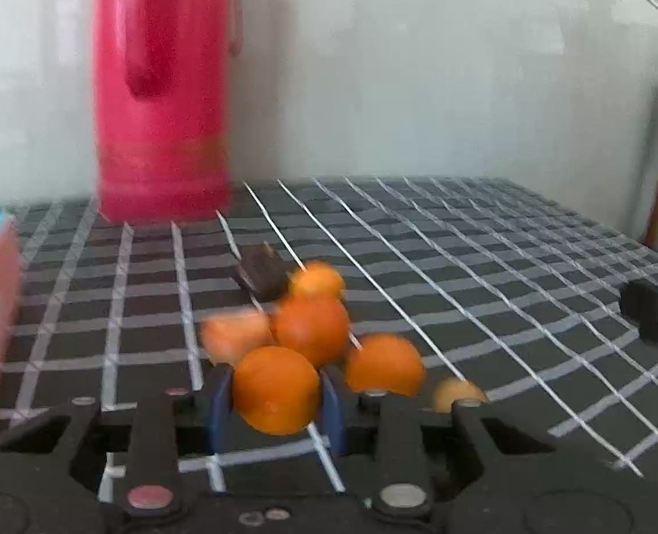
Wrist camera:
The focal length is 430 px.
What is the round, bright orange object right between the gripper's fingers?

It is an orange-coloured citrus fruit, such as an orange or a mandarin.

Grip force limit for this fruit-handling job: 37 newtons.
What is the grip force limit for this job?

The grip force limit is 37 newtons.

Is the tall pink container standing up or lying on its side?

Standing upright

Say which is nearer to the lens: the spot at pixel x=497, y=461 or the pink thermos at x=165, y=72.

The spot at pixel x=497, y=461.

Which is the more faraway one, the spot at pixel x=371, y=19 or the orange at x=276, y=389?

The spot at pixel x=371, y=19.

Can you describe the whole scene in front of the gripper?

A black gripper reaches over a table covered with a dark cloth patterned with pale grid lines. A small group of orange fruit and a dark, roundish item sit in front of it. A tall pink container stands at the back left, near a pale wall.

